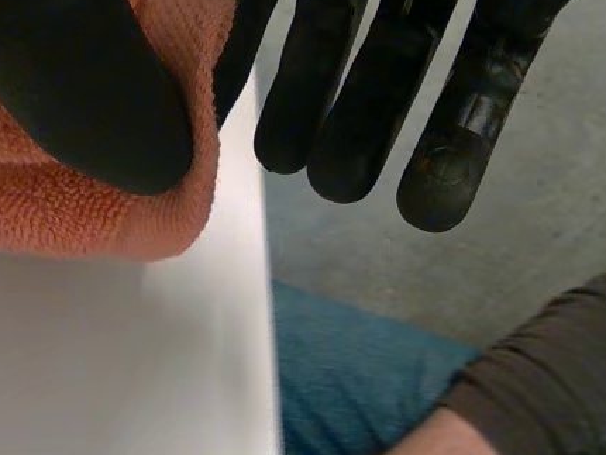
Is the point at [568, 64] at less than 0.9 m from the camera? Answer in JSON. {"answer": true}
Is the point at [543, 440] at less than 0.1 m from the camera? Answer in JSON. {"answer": false}
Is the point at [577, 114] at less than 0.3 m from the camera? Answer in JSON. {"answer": false}
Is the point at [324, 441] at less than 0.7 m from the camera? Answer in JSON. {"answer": true}
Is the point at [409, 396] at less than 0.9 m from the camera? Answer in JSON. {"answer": true}
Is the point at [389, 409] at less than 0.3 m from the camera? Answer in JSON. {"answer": false}
